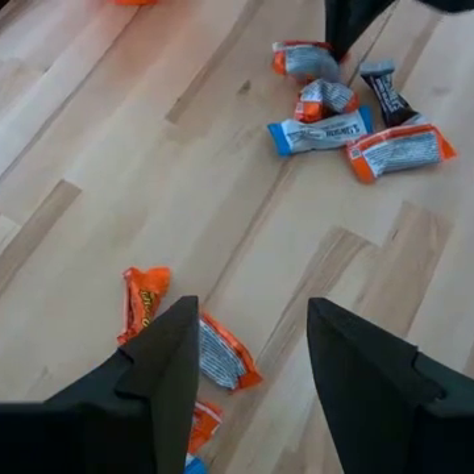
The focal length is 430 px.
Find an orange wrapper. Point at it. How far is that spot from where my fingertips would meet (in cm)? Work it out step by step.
Where the fingertips would meet: pixel (255, 315), depth ≈ 11.0 cm
Orange wrapper: pixel (207, 414), depth ≈ 28.9 cm
Forward = object depth − fingertip depth = 28.9 − 11.0 = 17.9 cm
Right of the fingertips ≈ -1.6 cm
Down from the fingertips ≈ 9.9 cm
Total distance = √(forward² + right² + down²) = √(17.9² + (-1.6)² + 9.9²) = 20.5 cm
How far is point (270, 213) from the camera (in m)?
0.351
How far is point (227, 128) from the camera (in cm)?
38.3
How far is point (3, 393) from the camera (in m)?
0.307
